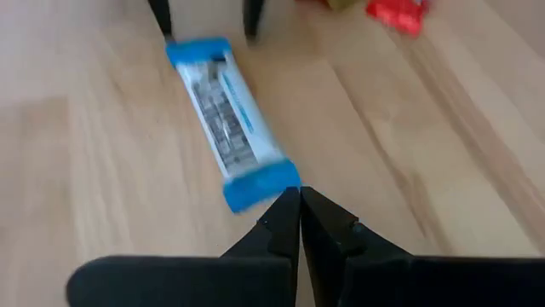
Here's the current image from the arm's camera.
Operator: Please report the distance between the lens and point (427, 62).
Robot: 167 millimeters
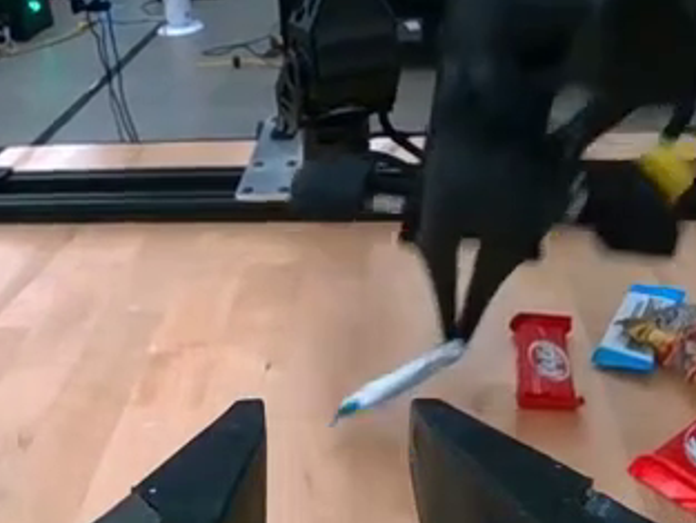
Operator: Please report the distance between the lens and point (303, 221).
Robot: 620 millimeters
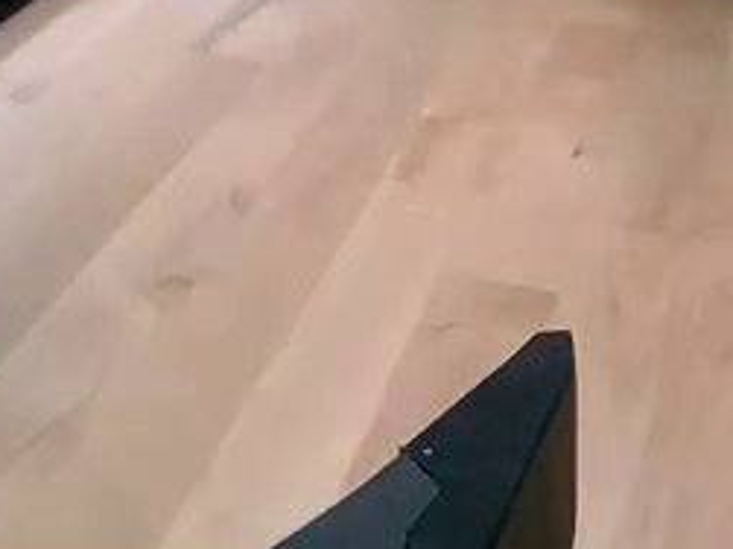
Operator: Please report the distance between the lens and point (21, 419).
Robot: 362 millimeters
